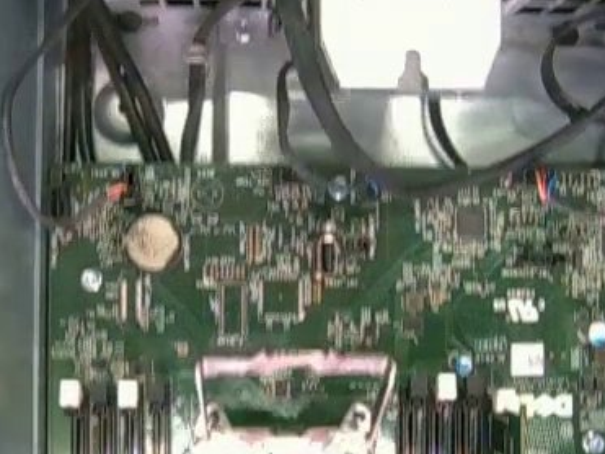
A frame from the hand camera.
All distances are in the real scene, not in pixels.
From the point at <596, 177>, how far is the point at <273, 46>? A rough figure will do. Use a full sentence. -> The estimated distance from the point at <273, 46> to the point at <596, 177> is 14 cm.
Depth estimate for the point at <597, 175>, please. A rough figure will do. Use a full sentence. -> In camera coordinates, the point at <597, 175> has a depth of 26 cm.
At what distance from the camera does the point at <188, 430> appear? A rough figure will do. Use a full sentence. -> By my estimate, the point at <188, 430> is 24 cm from the camera.
